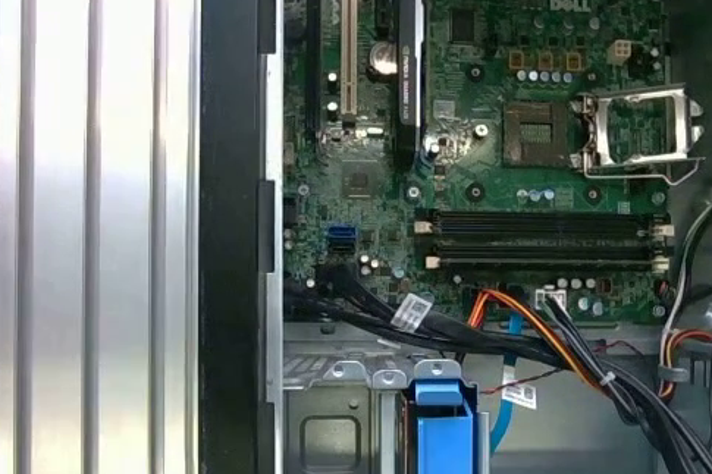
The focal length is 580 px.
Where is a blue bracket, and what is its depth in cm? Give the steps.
Position in the image: (447, 436)
Edges: (419, 435), (474, 433)
Apparent size = √((474 − 419)² + (435 − 433)²) = 55 px
Real size ≈ 2.1 cm
Depth = focal length × real size ÷ apparent size = 580 × 2.1 ÷ 55 = 22.1 cm
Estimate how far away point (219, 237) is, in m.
0.193
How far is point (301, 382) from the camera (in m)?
0.216
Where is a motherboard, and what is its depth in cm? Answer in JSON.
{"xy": [444, 59], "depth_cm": 36.1}
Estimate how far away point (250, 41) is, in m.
0.195
